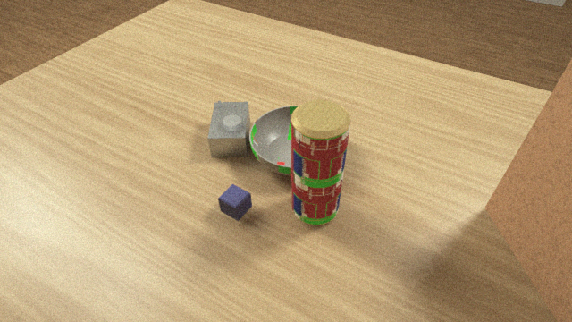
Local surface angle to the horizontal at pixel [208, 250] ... 0 degrees
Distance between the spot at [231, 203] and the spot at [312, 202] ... 88 millimeters
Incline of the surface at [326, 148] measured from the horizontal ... 90 degrees
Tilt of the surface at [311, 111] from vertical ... 90 degrees
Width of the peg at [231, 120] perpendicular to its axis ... 23 millimeters
